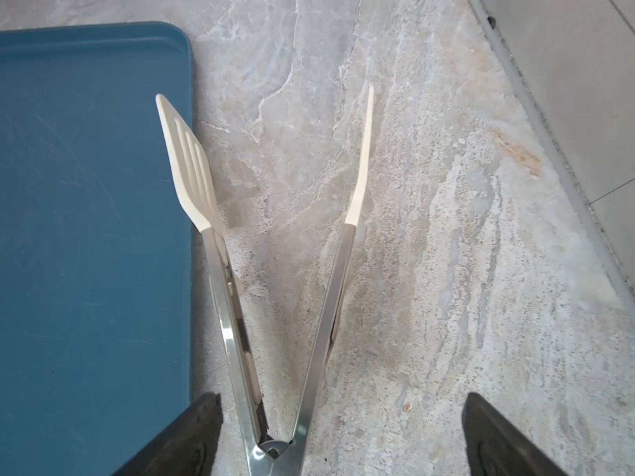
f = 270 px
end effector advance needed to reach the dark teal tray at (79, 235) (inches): 4.5
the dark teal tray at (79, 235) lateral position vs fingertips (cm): left by 17.7
